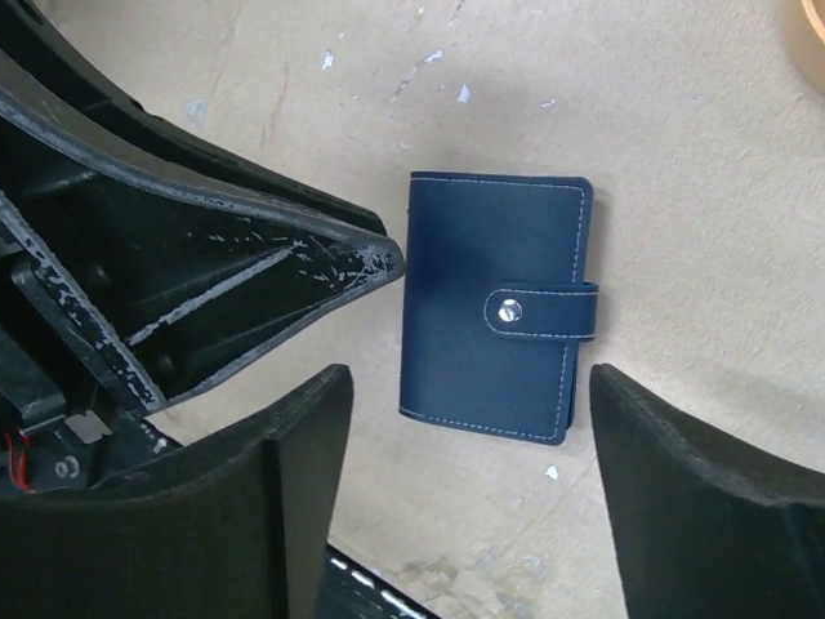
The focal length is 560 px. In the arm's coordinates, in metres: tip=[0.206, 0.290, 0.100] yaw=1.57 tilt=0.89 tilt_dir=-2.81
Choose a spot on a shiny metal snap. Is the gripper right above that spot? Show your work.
Shiny metal snap: pixel (508, 312)
Going straight down, the gripper lands at: (543, 344)
Gap right in the image: about -0.013 m
Gap up in the image: about 0.013 m
Image right, in the arm's axes = (cos(yaw), sin(yaw)) = (cos(1.57), sin(1.57)) = (0.001, 1.000)
Image up, in the arm's axes = (-sin(yaw), cos(yaw)) = (-1.000, 0.001)
Move = gap right * image right + gap up * image up = -0.013 * (0.001, 1.000) + 0.013 * (-1.000, 0.001) = (-0.013, -0.013) m
New position = tip + move = (0.206, 0.290) + (-0.013, -0.013) = (0.193, 0.277) m
Length of the move = sqrt((-0.013)^2 + (-0.013)^2) = 0.018 m
Lined up (within 0.02 m)? 0.018 < 0.02, so yes
